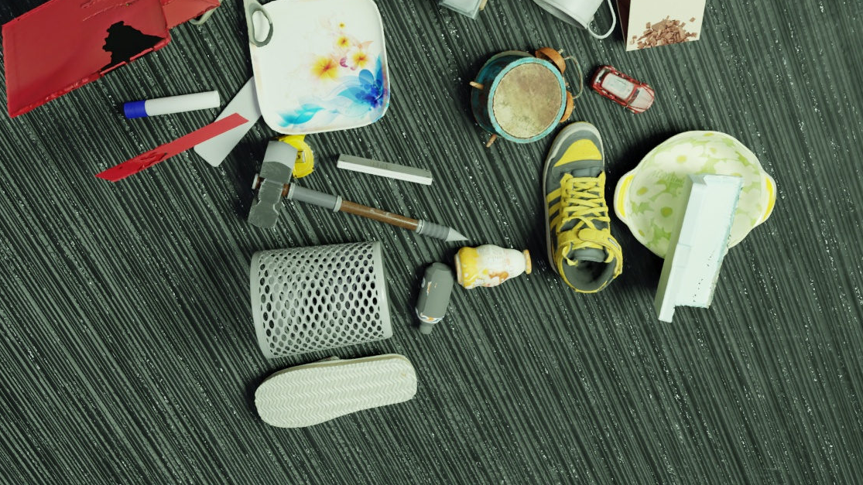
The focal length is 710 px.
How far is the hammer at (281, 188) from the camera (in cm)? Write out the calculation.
Edge pixels: (249, 222), (467, 239)
Real span across the view ~ 31.6 cm
Span in pixels = sqrt((467 - 249)**2 + (239 - 222)**2) = 219 px
Distance = focal length * real span / span in pixels = 710 * 31.6 / 219 = 102.4 cm
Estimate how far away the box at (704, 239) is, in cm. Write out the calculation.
Edge pixels: (713, 175), (670, 322)
Real span across the view ~ 20.8 cm
Span in pixels = sqrt((713 - 670)**2 + (322 - 175)**2) = 153 px
Distance = focal length * real span / span in pixels = 710 * 20.8 / 153 = 96.5 cm
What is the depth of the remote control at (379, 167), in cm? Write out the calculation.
Edge pixels: (337, 160), (432, 178)
Real span across the view ~ 13.9 cm
Span in pixels = sqrt((432 - 337)**2 + (178 - 160)**2) = 97 px
Distance = focal length * real span / span in pixels = 710 * 13.9 / 97 = 101.7 cm
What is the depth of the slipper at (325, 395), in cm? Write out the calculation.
Edge pixels: (255, 407), (414, 367)
Real span across the view ~ 26.0 cm
Span in pixels = sqrt((414 - 255)**2 + (407 - 367)**2) = 164 px
Distance = focal length * real span / span in pixels = 710 * 26.0 / 164 = 112.6 cm
